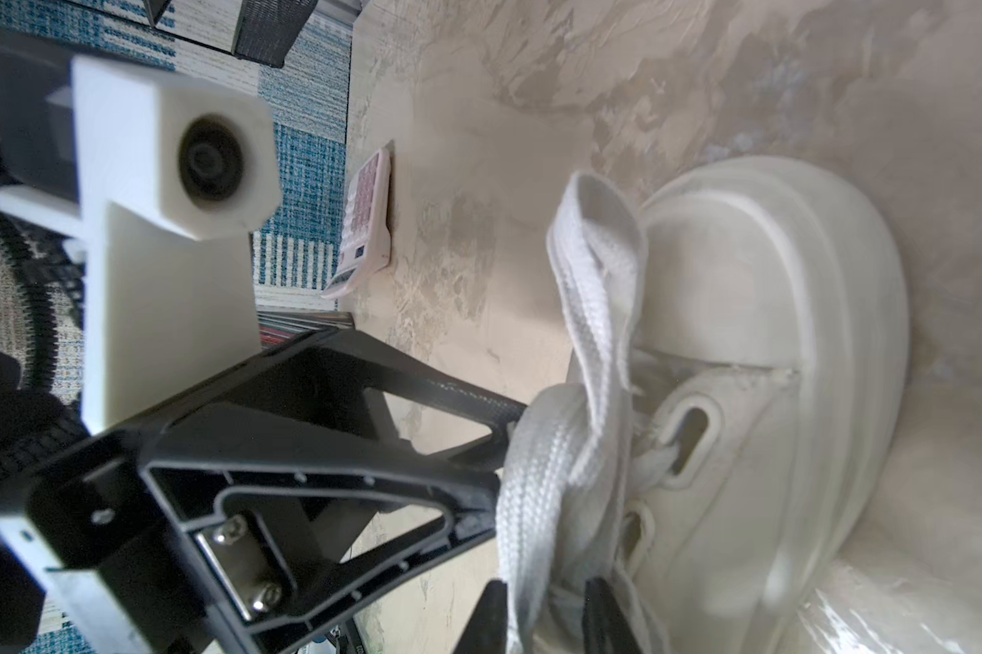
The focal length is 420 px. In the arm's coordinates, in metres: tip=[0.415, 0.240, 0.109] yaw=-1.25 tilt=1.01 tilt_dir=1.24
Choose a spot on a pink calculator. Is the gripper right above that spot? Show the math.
Pink calculator: pixel (366, 223)
Where the gripper would land: (541, 608)
Error right in the image ~ -0.359 m
Error up in the image ~ 0.210 m
Image right, in the arm's axes = (cos(yaw), sin(yaw)) = (cos(-1.25), sin(-1.25)) = (0.315, -0.949)
Image up, in the arm's axes = (-sin(yaw), cos(yaw)) = (0.949, 0.315)
Move = error right * image right + error up * image up = -0.359 * (0.315, -0.949) + 0.210 * (0.949, 0.315) = (0.086, 0.407) m
New position = tip + move = (0.415, 0.240) + (0.086, 0.407) = (0.501, 0.647) m
Length of the move = sqrt(0.086**2 + 0.407**2) = 0.416 m
Lined up (within 0.02 m)? 0.416 >= 0.02, so no
